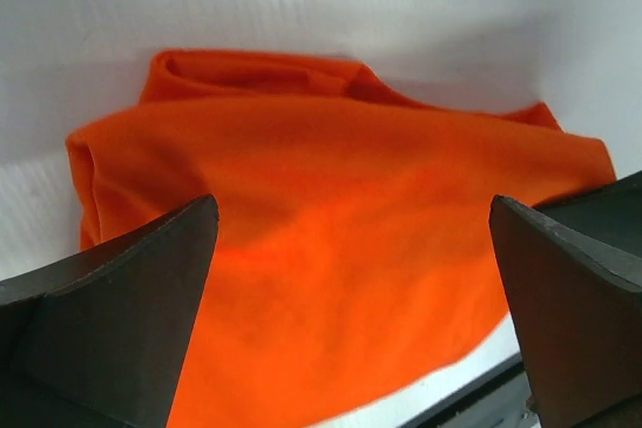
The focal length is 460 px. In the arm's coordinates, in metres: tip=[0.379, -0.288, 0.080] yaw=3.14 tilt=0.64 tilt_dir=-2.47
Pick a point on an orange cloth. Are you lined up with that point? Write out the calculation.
Orange cloth: at (352, 284)
Spot straight below the gripper: (298, 154)
Offset right in the image ≈ 0.026 m
Offset up in the image ≈ -0.087 m
Image right, in the arm's axes = (cos(yaw), sin(yaw)) = (cos(3.14), sin(3.14)) = (-1.000, 0.002)
Image up, in the arm's axes = (-sin(yaw), cos(yaw)) = (-0.002, -1.000)
Move = offset right × image right + offset up × image up = 0.026 × (-1.000, 0.002) + (-0.087) × (-0.002, -1.000) = (-0.026, 0.087) m
New position = tip + move = (0.379, -0.288) + (-0.026, 0.087) = (0.353, -0.201) m
Length of the move = √((-0.026)² + 0.087²) = 0.091 m
Lined up (within 0.02 m)? 0.091 ≥ 0.02, so no
